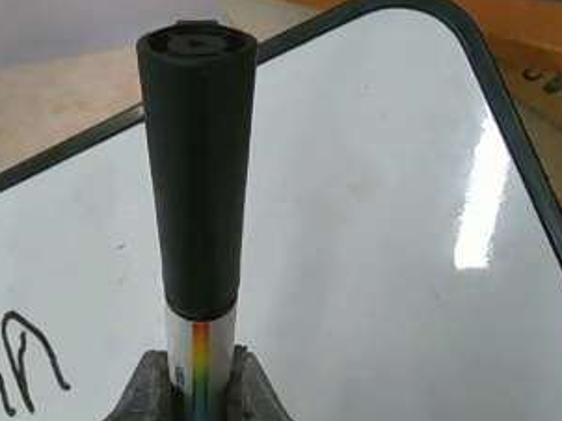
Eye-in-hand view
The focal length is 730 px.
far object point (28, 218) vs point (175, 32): point (28, 218)
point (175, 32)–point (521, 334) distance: 5.5in
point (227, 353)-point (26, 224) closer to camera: point (227, 353)
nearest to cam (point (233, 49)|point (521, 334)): point (233, 49)
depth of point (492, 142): 7.8in
